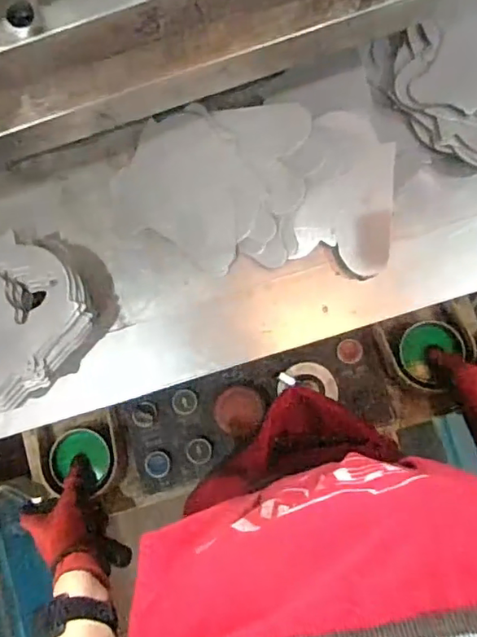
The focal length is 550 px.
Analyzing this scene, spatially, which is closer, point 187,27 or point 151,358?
point 187,27

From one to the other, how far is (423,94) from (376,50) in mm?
74

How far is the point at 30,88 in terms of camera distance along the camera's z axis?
1.421ft

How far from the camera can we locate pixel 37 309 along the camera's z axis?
1.628ft

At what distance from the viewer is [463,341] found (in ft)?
1.99

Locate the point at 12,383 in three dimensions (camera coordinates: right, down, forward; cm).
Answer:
(-20.5, 5.9, 49.0)

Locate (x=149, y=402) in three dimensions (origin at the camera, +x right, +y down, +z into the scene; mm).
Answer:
(-104, 98, 630)

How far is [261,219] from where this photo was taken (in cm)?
54.9

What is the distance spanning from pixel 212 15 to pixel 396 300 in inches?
12.48

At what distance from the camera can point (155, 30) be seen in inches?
16.62

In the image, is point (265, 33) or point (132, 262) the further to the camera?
point (132, 262)

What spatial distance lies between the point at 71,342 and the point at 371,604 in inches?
14.14

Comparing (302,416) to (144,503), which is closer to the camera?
(302,416)

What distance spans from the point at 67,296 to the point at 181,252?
128 millimetres

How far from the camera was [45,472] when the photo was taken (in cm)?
60.4

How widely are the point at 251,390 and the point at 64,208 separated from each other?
28.1 cm

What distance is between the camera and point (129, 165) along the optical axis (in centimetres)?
55.8

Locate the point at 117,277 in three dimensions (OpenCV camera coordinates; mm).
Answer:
(-126, -42, 569)

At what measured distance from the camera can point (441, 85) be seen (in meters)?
0.53

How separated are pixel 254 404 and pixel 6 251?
30.3 cm

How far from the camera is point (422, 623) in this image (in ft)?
0.71

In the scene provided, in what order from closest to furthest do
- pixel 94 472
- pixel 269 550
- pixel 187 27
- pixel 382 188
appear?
pixel 269 550 < pixel 187 27 < pixel 382 188 < pixel 94 472

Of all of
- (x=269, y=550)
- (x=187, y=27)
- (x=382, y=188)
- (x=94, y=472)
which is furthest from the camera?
(x=94, y=472)
